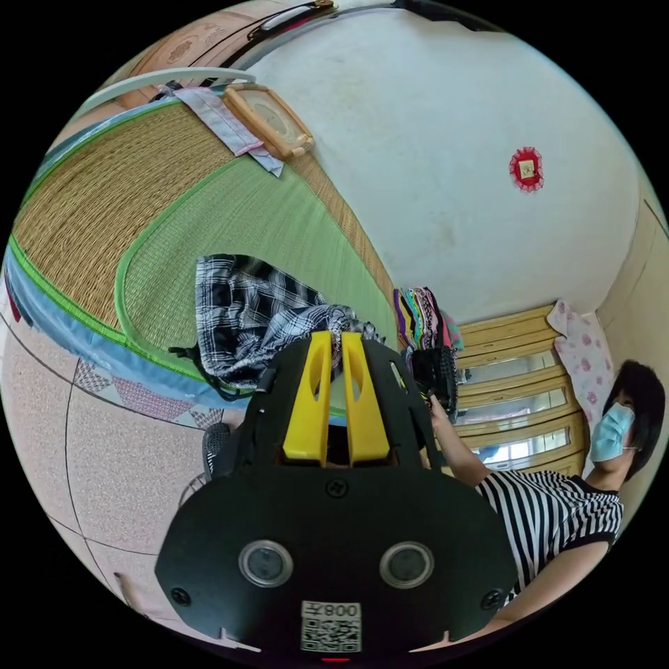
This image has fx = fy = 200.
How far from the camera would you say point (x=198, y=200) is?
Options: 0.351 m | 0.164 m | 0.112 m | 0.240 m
0.240 m
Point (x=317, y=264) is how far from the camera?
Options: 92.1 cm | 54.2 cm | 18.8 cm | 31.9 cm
54.2 cm
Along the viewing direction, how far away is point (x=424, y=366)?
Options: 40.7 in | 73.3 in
40.7 in
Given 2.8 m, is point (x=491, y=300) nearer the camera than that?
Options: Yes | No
Yes
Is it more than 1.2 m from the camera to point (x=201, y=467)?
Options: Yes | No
No
